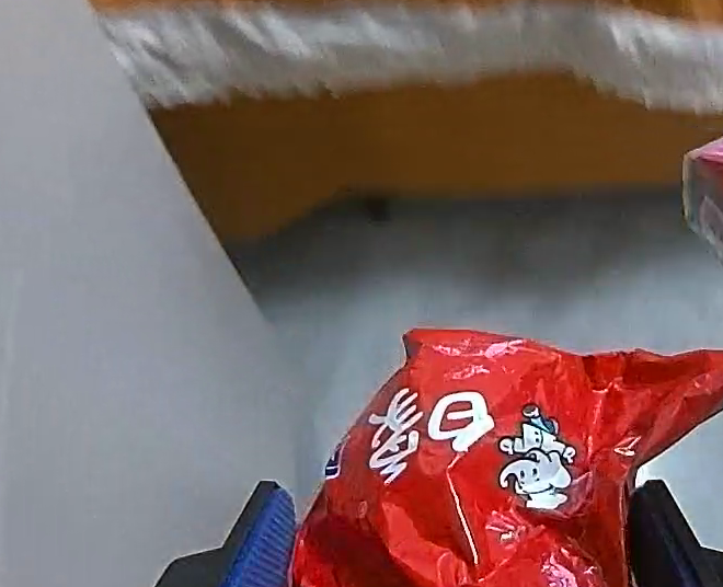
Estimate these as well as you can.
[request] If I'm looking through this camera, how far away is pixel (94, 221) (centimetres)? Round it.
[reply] Depth: 31 centimetres.
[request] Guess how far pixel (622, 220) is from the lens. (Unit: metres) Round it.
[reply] Depth: 0.90 metres.
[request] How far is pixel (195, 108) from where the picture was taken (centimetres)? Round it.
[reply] 58 centimetres.
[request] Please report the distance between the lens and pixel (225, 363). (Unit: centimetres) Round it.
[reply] I'd estimate 53 centimetres.
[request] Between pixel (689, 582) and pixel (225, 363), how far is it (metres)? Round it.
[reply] 0.48 metres or so.
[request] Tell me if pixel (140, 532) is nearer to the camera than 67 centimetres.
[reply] Yes.
